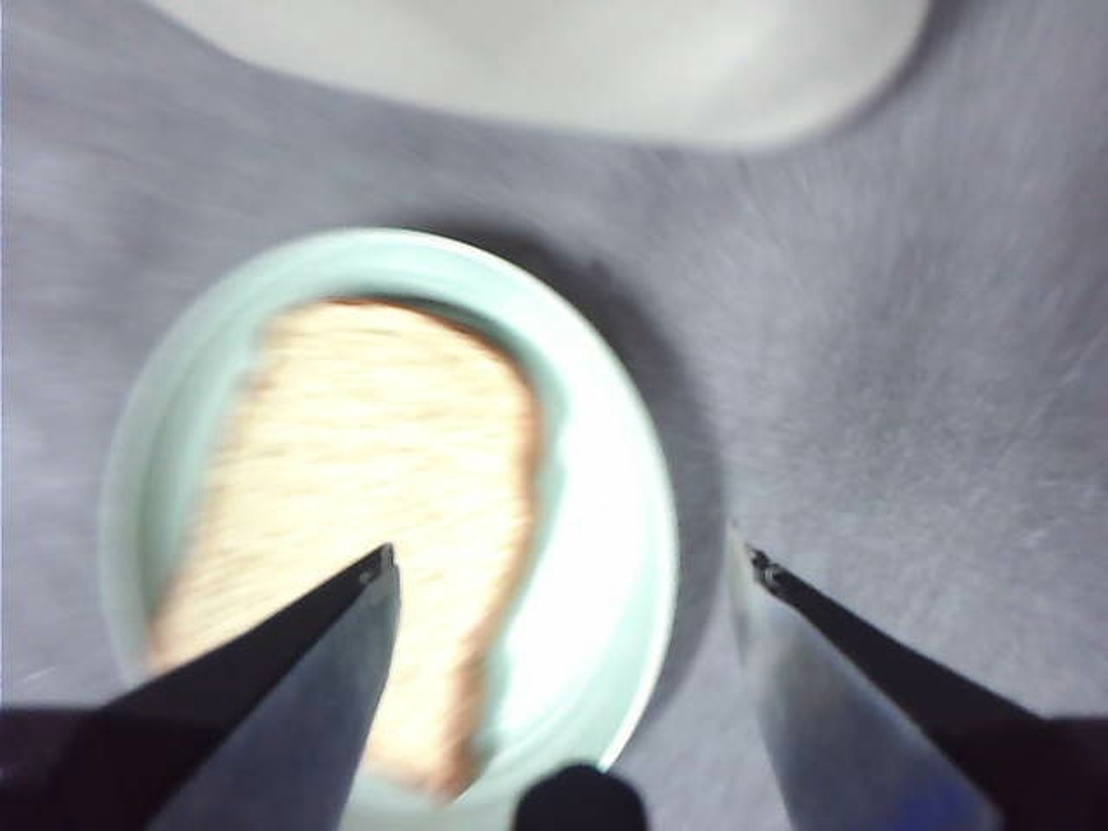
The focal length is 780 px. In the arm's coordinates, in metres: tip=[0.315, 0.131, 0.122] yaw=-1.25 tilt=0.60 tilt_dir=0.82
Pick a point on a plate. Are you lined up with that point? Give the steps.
Plate: at (615, 485)
Going straight down, the gripper lands at: (668, 552)
Gap right in the image ≈ -0.019 m
Gap up in the image ≈ 0.020 m
Image right, in the arm's axes = (cos(yaw), sin(yaw)) = (cos(-1.25), sin(-1.25)) = (0.315, -0.949)
Image up, in the arm's axes = (-sin(yaw), cos(yaw)) = (0.949, 0.315)
Move = gap right × image right + gap up × image up = -0.019 × (0.315, -0.949) + 0.020 × (0.949, 0.315) = (0.013, 0.024) m
New position = tip + move = (0.315, 0.131) + (0.013, 0.024) = (0.328, 0.155) m
Length of the move = √(0.013² + 0.024²) = 0.027 m
Lined up (within 0.02 m)? 0.027 ≥ 0.02, so no
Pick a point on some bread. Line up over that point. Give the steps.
Bread: at (373, 504)
Going straight down, the gripper lands at: (668, 552)
Gap right in the image ≈ -0.095 m
Gap up in the image ≈ 0.013 m
Image right, in the arm's axes = (cos(yaw), sin(yaw)) = (cos(-1.25), sin(-1.25)) = (0.315, -0.949)
Image up, in the arm's axes = (-sin(yaw), cos(yaw)) = (0.949, 0.315)
Move = gap right × image right + gap up × image up = -0.095 × (0.315, -0.949) + 0.013 × (0.949, 0.315) = (-0.018, 0.094) m
New position = tip + move = (0.315, 0.131) + (-0.018, 0.094) = (0.297, 0.225) m
Length of the move = √((-0.018)² + 0.094²) = 0.096 m
Lined up to begin with (within 0.02 m)? 0.096 ≥ 0.02, so no
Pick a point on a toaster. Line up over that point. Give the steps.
Toaster: at (572, 63)
Going straight down, the gripper lands at: (668, 552)
Gap right in the image ≈ -0.013 m
Gap up in the image ≈ 0.119 m
Image right, in the arm's axes = (cos(yaw), sin(yaw)) = (cos(-1.25), sin(-1.25)) = (0.315, -0.949)
Image up, in the arm's axes = (-sin(yaw), cos(yaw)) = (0.949, 0.315)
Move = gap right × image right + gap up × image up = -0.013 × (0.315, -0.949) + 0.119 × (0.949, 0.315) = (0.109, 0.050) m
New position = tip + move = (0.315, 0.131) + (0.109, 0.050) = (0.424, 0.181) m
Length of the move = √(0.109² + 0.050²) = 0.120 m
Lined up to begin with (within 0.02 m)? 0.120 ≥ 0.02, so no
